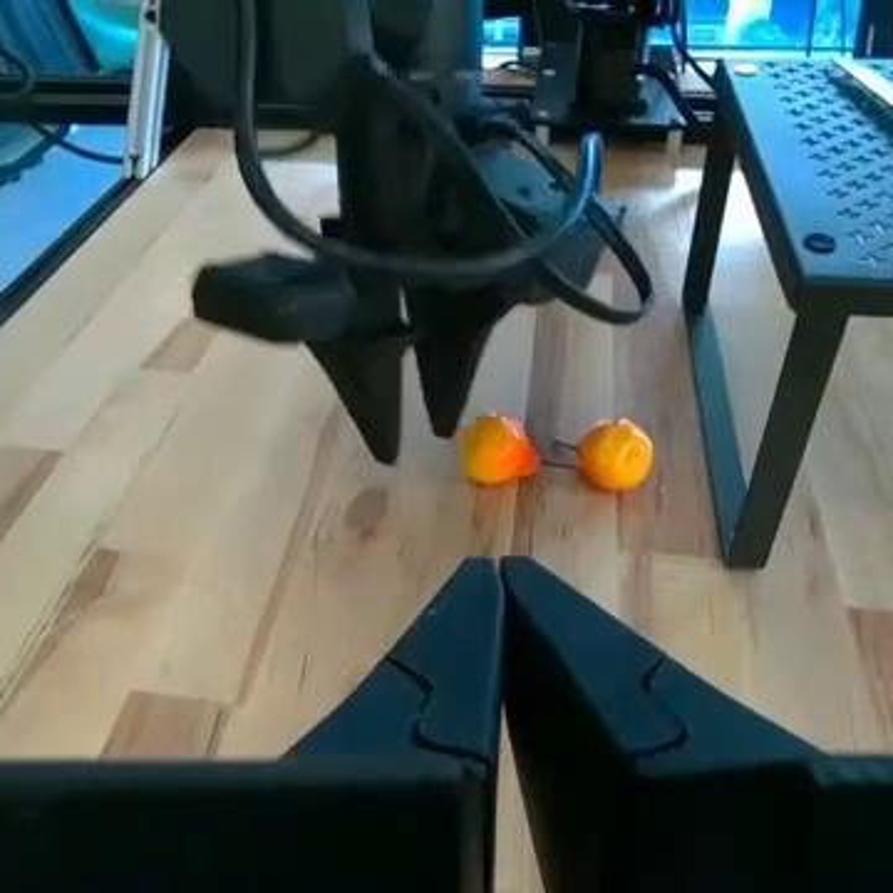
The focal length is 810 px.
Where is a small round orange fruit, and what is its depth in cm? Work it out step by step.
Position in the image: (618, 447)
Edge pixels: (589, 483), (642, 430)
Size in the image = sqrt((642 - 589)**2 + (483 - 430)**2) = 75 px
True size ~ 3.2 cm
Distance from the camera = focal length * true size / size in the image = 810 * 3.2 / 75 = 34.6 cm
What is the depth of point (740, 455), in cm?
37.7
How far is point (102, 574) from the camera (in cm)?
33.3
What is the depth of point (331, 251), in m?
0.279
